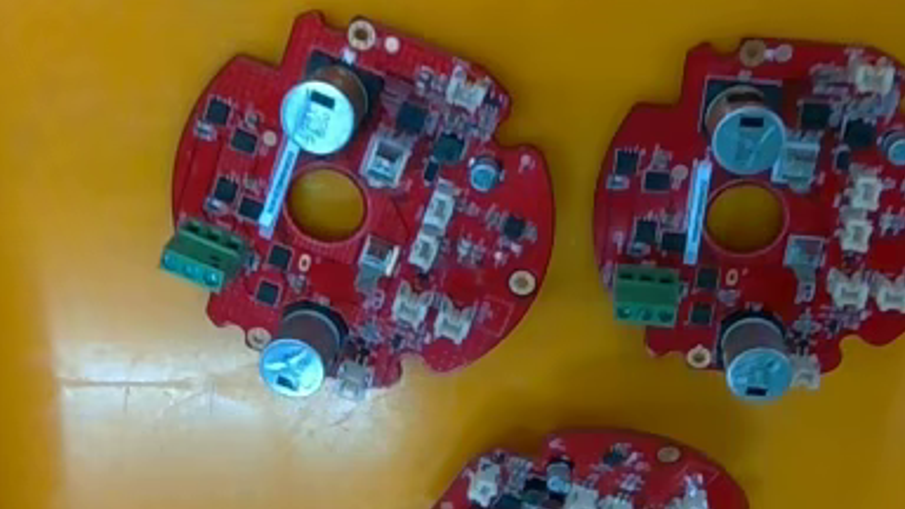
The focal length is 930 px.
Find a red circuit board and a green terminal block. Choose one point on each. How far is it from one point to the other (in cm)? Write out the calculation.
Red circuit board: at (621, 496), depth ≈ 25.5 cm
Green terminal block: at (201, 253), depth ≈ 21.6 cm
Difference across the image ≈ 12.5 cm
Depth difference = 25.5 - 21.6 = 3.9 cm
Straight-line distance = sqrt(difference across the image^2 + depth difference^2) = sqrt(12.5^2 + 3.9^2) = 13.1 cm
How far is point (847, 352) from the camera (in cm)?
25.6
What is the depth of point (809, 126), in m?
0.216
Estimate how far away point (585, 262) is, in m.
0.239
